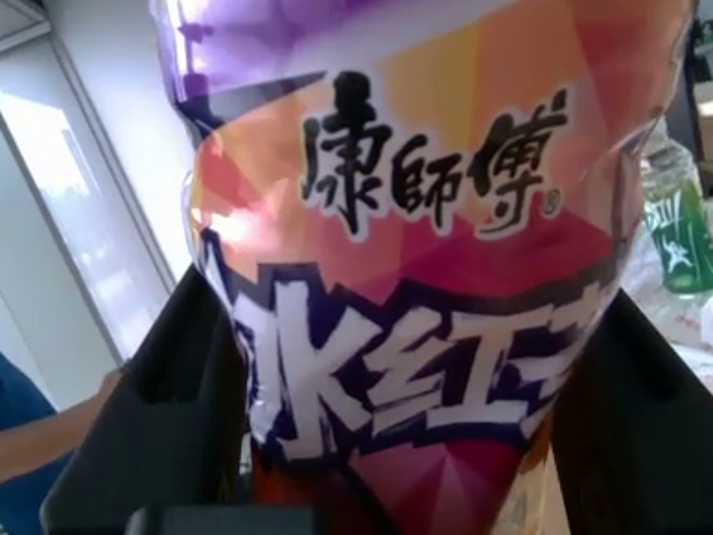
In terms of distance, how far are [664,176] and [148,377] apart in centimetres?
71.5

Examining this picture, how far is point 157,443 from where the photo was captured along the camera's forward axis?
0.244 feet

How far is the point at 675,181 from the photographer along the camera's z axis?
0.680m

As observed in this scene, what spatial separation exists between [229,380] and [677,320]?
720 millimetres

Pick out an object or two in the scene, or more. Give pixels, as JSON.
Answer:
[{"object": "tea bottle", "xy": [420, 373]}]

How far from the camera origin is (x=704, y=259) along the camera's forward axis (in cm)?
69.8

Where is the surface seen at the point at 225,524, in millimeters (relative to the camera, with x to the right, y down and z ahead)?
(-14, 27, 63)

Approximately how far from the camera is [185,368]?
8.6 centimetres

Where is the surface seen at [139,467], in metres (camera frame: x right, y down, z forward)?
(-0.026, 0.024, 0.071)

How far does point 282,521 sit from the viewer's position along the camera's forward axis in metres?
0.063

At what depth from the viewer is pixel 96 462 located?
7.2 centimetres

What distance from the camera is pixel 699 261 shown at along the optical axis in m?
0.699

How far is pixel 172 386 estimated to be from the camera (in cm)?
8.4
